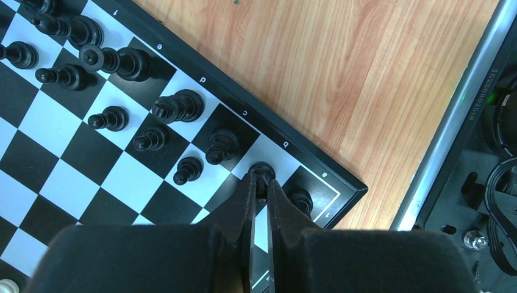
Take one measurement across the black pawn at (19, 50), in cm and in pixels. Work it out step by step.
Real size ≈ 1.5 cm
Opposite edges: (19, 41), (19, 68)
Size in the image = 68 − 41 = 27 px
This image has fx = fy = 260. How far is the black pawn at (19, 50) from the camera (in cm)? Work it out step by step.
Depth = focal length × real size ÷ size in the image = 260 × 1.5 ÷ 27 = 14.4 cm
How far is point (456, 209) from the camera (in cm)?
17.8
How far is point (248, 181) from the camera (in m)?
0.13
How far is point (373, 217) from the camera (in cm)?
19.0
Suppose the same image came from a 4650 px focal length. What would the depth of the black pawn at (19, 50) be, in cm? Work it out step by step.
Depth = focal length × real size ÷ size in the image = 4650 × 1.5 ÷ 27 = 258.3 cm
